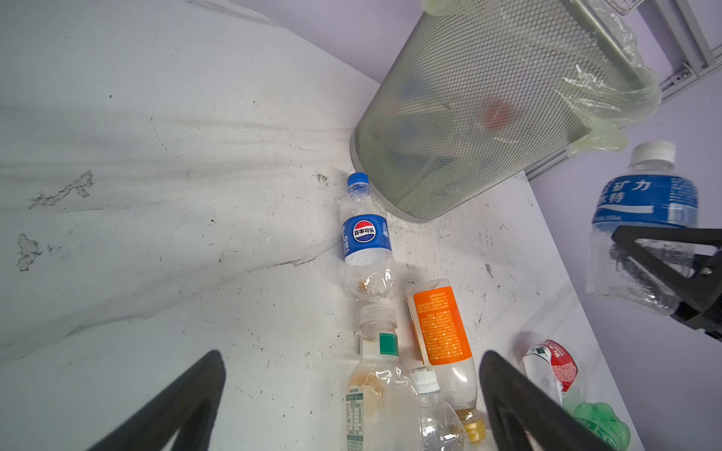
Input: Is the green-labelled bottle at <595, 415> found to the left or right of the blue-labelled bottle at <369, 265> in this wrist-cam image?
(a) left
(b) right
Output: b
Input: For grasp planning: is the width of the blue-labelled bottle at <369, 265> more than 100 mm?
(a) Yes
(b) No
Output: b
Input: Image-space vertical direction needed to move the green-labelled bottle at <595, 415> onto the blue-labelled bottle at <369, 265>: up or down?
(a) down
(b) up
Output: b
